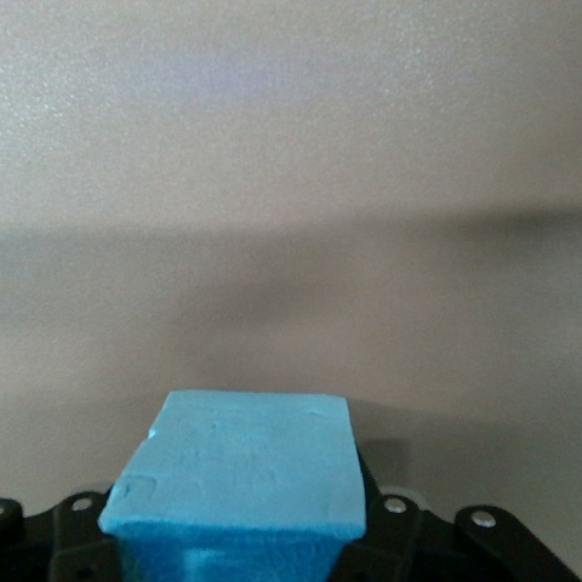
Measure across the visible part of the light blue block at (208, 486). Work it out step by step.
True span ~ 5.6 cm
Opposite edges: (115, 486), (363, 486)
Span in pixels = 363 - 115 = 248 px
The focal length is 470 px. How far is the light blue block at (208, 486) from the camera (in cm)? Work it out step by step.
Distance from the camera = focal length * true span / span in pixels = 470 * 5.6 / 248 = 10.6 cm
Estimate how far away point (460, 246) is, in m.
0.136
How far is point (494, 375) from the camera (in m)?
0.146
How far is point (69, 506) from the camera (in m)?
0.111
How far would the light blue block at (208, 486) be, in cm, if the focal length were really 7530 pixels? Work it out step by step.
Distance from the camera = focal length * true span / span in pixels = 7530 * 5.6 / 248 = 170.0 cm
